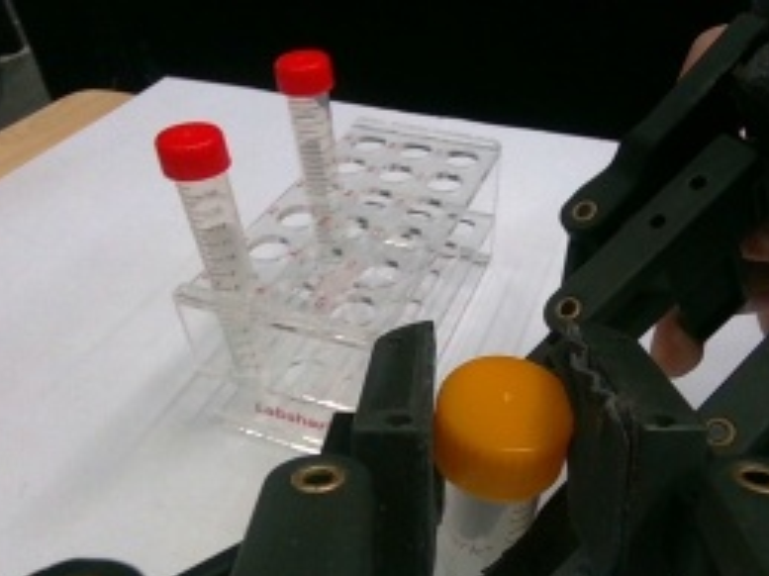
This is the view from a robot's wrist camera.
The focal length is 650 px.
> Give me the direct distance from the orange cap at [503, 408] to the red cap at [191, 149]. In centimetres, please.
15.1 centimetres
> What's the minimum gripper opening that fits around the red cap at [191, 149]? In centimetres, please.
Just about 1.9 centimetres.
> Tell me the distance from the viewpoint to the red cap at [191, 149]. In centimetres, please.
Somewhere near 19.4 centimetres.
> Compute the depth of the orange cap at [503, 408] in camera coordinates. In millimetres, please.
Somewhere near 89 millimetres.
